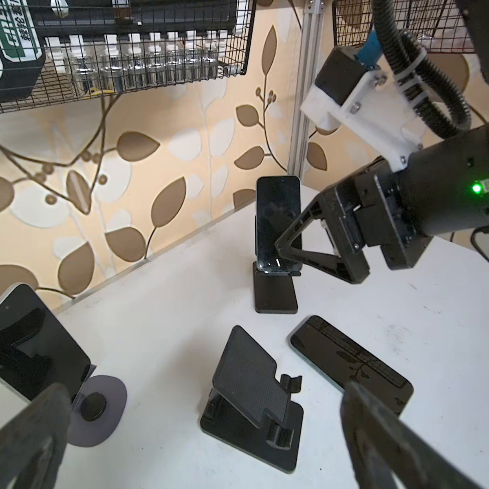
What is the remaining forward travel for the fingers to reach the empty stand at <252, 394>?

Approx. 0.118 m

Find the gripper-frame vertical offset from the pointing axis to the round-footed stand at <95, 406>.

0.253 m down

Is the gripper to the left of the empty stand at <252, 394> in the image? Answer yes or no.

Yes

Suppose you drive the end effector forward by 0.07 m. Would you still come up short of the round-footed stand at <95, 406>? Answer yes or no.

Yes

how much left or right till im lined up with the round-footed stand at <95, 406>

0.143 m to the left

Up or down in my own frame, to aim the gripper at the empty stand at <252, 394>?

Down

